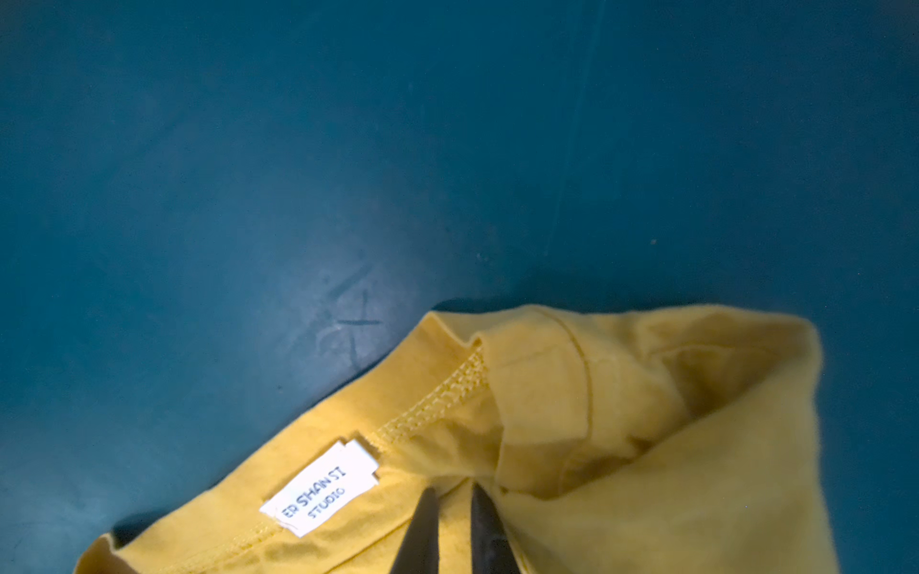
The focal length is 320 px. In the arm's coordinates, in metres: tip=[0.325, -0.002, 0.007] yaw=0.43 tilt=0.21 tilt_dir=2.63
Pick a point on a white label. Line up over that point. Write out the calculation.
White label: at (336, 479)
Spot straight below the gripper: (452, 481)
Offset right in the picture ≈ -0.035 m
Offset up in the picture ≈ -0.003 m
Picture right, in the arm's axes = (cos(yaw), sin(yaw)) = (cos(0.43), sin(0.43)) = (0.909, 0.417)
Picture up, in the arm's axes = (-sin(yaw), cos(yaw)) = (-0.417, 0.909)
Move = offset right × picture right + offset up × picture up = -0.035 × (0.909, 0.417) + (-0.003) × (-0.417, 0.909) = (-0.031, -0.017) m
Goal = tip + move = (0.325, -0.002) + (-0.031, -0.017) = (0.294, -0.019) m
Length of the move = √((-0.031)² + (-0.017)²) = 0.035 m
Lined up before the move (within 0.02 m)? 0.035 ≥ 0.02, so no
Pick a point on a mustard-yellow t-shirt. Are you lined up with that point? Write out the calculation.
Mustard-yellow t-shirt: at (630, 429)
Spot straight below the gripper: (452, 481)
Offset right in the picture ≈ 0.044 m
Offset up in the picture ≈ 0.024 m
Picture right, in the arm's axes = (cos(yaw), sin(yaw)) = (cos(0.43), sin(0.43)) = (0.909, 0.417)
Picture up, in the arm's axes = (-sin(yaw), cos(yaw)) = (-0.417, 0.909)
Move = offset right × picture right + offset up × picture up = 0.044 × (0.909, 0.417) + 0.024 × (-0.417, 0.909) = (0.030, 0.040) m
Goal = tip + move = (0.325, -0.002) + (0.030, 0.040) = (0.355, 0.038) m
Length of the move = √(0.030² + 0.040²) = 0.050 m
Lined up (within 0.02 m)? 0.050 ≥ 0.02, so no
